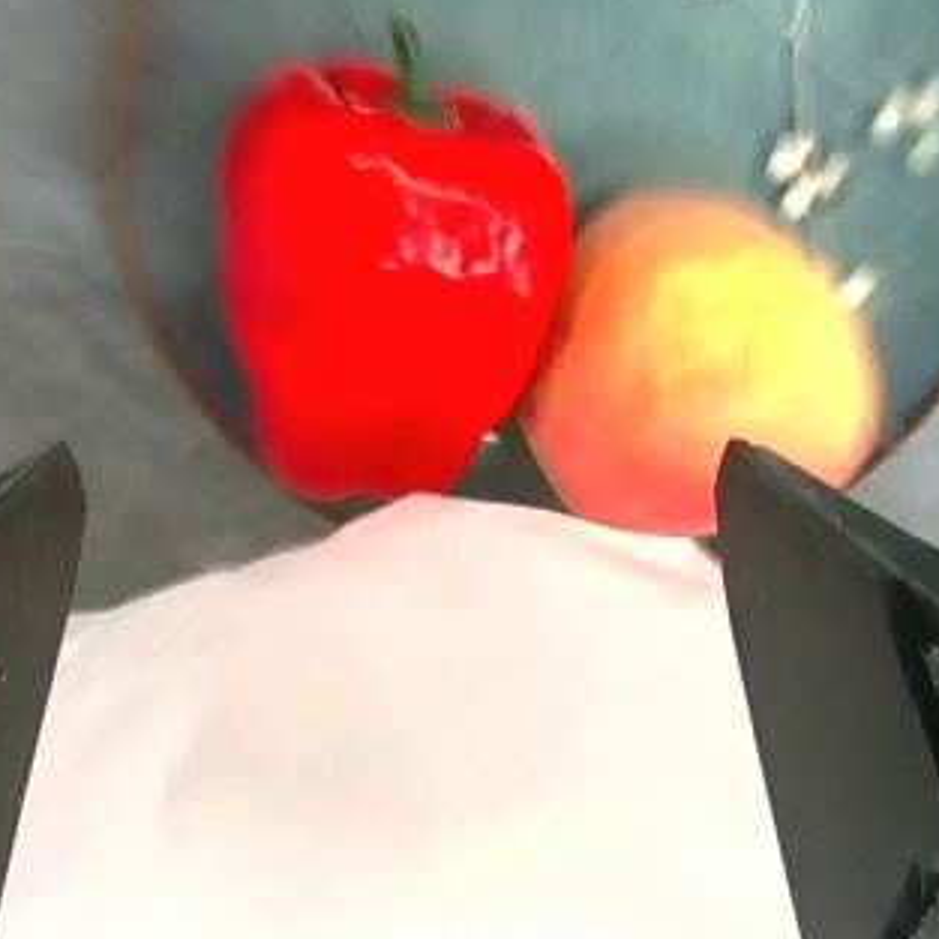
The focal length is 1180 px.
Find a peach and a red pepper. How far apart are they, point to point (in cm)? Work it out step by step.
Peach: pixel (703, 334), depth: about 23.6 cm
Red pepper: pixel (397, 214), depth: about 22.5 cm
Offset in the image plane: about 6.5 cm
Depth offset = 23.6 - 22.5 = 1.1 cm
Total distance = sqrt(offset in the image plane^2 + depth offset^2) = sqrt(6.5^2 + 1.1^2) = 6.6 cm
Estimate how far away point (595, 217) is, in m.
0.269
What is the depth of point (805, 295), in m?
0.242
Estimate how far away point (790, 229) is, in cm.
29.1
